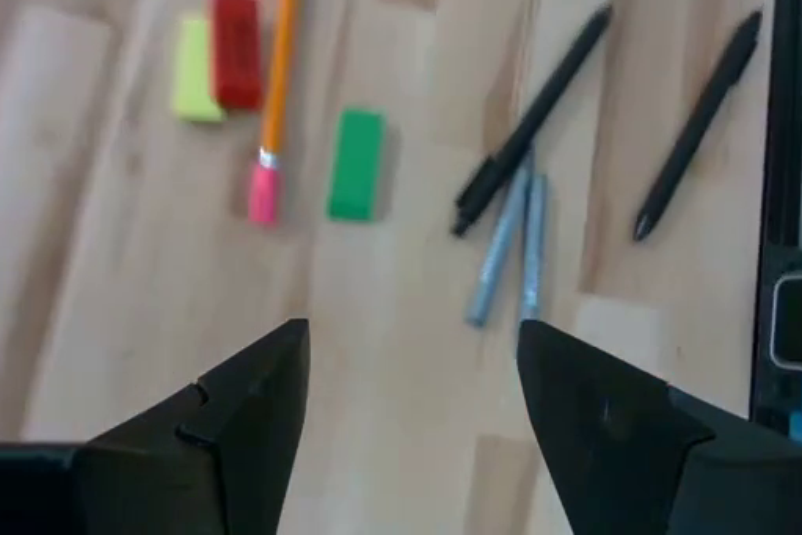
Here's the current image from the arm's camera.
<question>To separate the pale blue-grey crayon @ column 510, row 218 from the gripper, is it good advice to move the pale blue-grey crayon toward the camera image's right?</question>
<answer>yes</answer>
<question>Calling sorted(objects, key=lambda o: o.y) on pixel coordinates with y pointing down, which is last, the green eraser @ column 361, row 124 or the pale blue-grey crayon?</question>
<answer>the pale blue-grey crayon</answer>
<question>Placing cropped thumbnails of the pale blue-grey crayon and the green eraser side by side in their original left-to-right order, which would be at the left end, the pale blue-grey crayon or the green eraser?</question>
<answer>the green eraser</answer>
